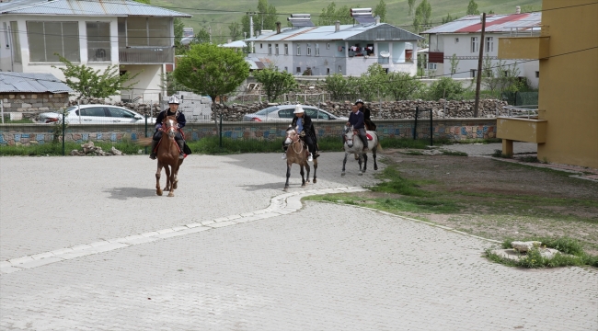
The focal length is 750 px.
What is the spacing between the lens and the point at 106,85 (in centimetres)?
4088

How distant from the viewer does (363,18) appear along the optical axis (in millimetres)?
79875

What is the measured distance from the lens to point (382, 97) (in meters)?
51.9

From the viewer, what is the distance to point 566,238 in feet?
41.5

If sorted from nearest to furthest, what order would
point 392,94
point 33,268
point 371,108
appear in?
1. point 33,268
2. point 371,108
3. point 392,94

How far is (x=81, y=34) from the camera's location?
47000 mm

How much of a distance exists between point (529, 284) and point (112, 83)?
113 ft

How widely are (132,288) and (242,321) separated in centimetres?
203

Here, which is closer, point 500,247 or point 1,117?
point 500,247

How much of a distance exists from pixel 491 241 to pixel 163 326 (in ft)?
22.1

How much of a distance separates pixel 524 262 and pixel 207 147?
17222 millimetres

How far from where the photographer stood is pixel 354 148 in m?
21.3

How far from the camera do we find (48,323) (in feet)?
28.9

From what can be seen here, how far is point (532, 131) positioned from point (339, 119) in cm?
886

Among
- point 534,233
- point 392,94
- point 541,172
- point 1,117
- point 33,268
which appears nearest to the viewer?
point 33,268

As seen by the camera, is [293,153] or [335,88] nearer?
[293,153]

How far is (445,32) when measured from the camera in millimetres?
76125

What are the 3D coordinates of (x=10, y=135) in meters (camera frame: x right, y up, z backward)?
(-10.22, 1.06, -26.70)

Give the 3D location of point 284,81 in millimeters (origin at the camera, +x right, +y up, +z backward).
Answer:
(-953, 5629, -50375)

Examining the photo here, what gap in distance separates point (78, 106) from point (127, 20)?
2167 centimetres

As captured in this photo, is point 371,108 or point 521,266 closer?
point 521,266

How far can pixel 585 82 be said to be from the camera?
24.6 meters

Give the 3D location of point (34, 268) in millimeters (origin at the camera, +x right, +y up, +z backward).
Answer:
(-3952, -1533, -11258)
